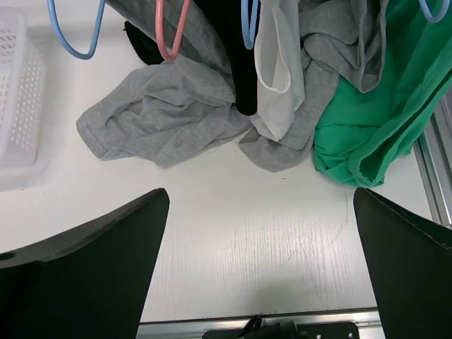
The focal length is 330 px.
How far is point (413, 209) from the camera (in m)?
0.462
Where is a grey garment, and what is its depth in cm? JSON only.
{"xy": [171, 111], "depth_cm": 51.4}
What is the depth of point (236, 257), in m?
0.456
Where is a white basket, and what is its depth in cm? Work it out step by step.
Pixel: (18, 64)
Edges: (19, 11), (19, 166)
Span in the image = 166 - 11 = 155 px
True span ≈ 23.5 cm
Distance = focal length · true span / span in the image = 330 · 23.5 / 155 = 50.0 cm
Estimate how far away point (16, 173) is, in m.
0.518
